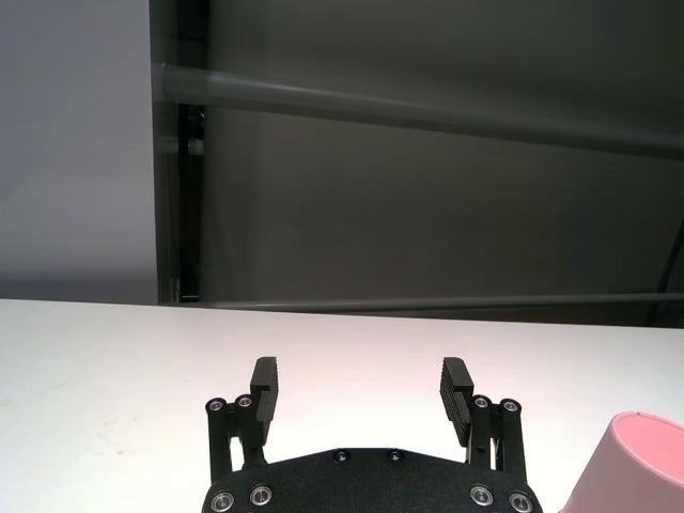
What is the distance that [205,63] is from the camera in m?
0.78

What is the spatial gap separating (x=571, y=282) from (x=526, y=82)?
55.3cm

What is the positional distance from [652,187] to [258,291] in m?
1.04

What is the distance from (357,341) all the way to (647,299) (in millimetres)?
880

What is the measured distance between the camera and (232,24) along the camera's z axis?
74.3cm

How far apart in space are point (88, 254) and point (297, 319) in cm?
24.7

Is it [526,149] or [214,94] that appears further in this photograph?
[526,149]

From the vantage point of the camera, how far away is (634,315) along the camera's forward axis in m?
1.22

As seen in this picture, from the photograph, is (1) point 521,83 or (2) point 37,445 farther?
(1) point 521,83

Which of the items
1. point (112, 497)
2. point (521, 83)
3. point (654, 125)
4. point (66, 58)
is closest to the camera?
point (112, 497)

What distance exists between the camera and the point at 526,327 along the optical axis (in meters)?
0.50

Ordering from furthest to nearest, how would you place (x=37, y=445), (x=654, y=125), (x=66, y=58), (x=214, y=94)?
(x=654, y=125), (x=214, y=94), (x=66, y=58), (x=37, y=445)

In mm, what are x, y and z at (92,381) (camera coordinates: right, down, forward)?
(-193, 98, 326)

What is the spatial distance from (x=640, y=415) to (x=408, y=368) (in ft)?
0.76

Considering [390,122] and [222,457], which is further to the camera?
[390,122]

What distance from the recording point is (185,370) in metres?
0.35

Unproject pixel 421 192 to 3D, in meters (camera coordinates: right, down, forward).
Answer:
(0.183, -0.138, 0.923)

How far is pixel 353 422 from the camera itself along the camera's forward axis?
31.6 centimetres

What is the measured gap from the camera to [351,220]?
2.987 ft

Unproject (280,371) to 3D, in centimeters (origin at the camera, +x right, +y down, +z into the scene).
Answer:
(-5.1, 10.1, 36.5)

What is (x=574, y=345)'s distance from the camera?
18.42 inches

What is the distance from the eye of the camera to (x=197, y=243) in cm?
89.9

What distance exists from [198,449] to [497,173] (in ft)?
2.86
